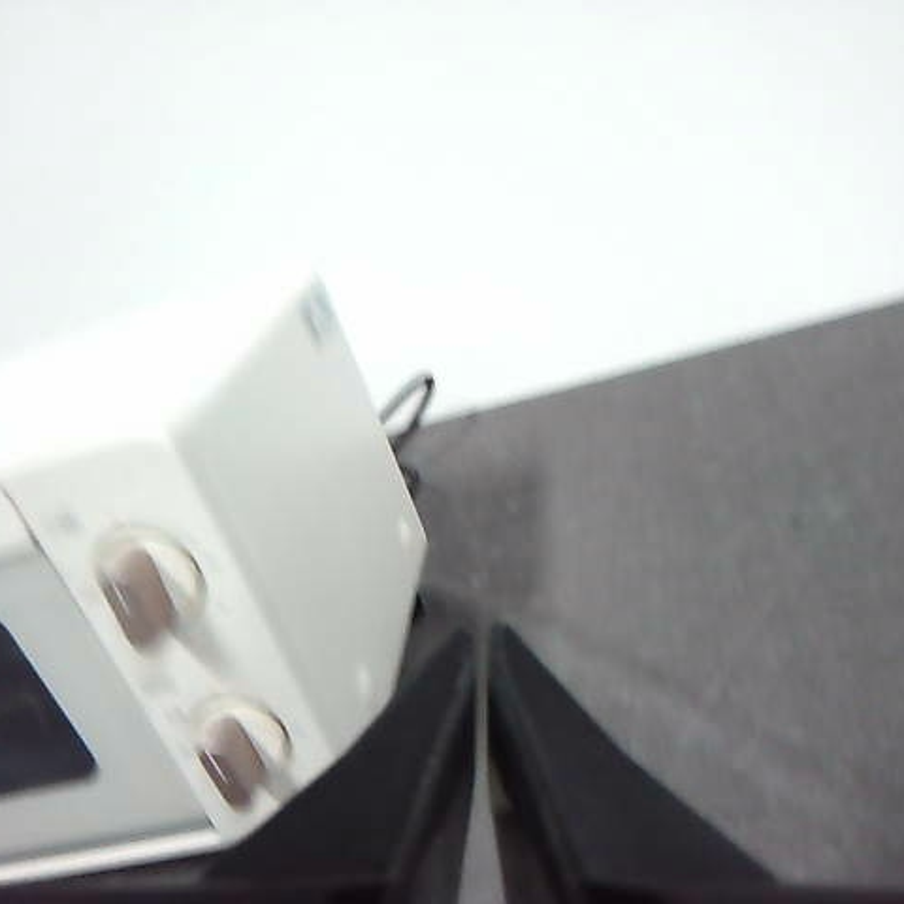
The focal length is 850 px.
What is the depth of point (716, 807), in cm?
32.6
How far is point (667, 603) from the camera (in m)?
0.444
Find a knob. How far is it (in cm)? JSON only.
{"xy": [149, 575], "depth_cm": 28.4}
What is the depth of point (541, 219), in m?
0.683
